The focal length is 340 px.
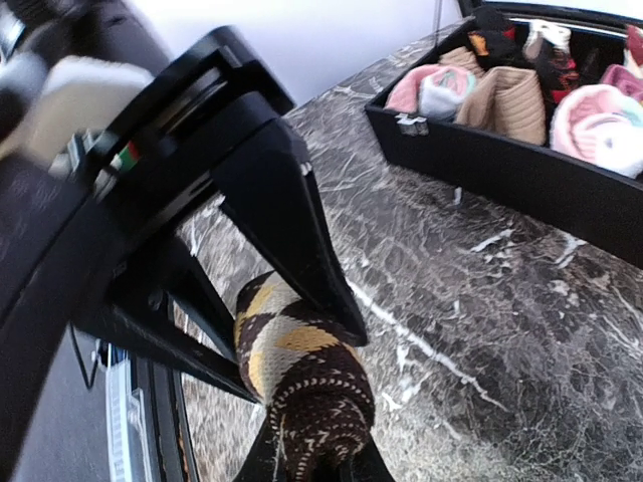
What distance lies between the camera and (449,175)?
0.30 metres

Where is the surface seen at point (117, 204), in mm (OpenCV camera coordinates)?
(-51, -10, 80)

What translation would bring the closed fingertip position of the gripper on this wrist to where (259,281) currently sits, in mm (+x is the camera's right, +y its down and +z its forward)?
(-19, -38, 28)

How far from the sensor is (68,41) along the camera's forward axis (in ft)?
0.25

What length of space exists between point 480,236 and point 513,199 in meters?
0.04

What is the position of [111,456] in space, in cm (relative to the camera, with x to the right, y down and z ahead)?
(-22.1, 23.5, 28.2)

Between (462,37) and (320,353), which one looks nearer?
(320,353)

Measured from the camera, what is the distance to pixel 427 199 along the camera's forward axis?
318 mm

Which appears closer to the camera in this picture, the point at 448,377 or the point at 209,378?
the point at 209,378

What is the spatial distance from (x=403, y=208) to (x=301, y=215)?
25.8 cm

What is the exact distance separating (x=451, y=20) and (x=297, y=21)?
0.34 metres

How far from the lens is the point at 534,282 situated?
220mm

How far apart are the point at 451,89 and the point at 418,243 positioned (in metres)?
0.14

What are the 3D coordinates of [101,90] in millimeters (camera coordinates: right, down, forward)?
(-58, -41, 76)

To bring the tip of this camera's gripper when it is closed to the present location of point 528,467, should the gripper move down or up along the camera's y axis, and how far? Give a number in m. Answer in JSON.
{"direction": "down", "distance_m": 0.086}

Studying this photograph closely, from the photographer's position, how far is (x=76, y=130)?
0.08 meters

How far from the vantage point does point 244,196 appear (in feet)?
0.26

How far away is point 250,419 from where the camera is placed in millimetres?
257

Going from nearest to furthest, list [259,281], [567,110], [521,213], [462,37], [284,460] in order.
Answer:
[284,460] < [259,281] < [567,110] < [521,213] < [462,37]

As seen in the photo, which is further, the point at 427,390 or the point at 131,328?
the point at 427,390

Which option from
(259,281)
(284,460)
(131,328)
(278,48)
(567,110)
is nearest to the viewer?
(284,460)

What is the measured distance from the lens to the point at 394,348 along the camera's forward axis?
0.802 feet

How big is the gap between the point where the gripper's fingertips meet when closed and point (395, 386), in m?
0.15

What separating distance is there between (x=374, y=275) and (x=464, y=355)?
0.11 metres

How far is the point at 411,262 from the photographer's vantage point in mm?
284

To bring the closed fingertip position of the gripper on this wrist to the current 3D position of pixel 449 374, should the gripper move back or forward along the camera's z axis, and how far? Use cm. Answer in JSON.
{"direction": "forward", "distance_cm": 12.0}

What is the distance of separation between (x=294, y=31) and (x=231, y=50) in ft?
1.83
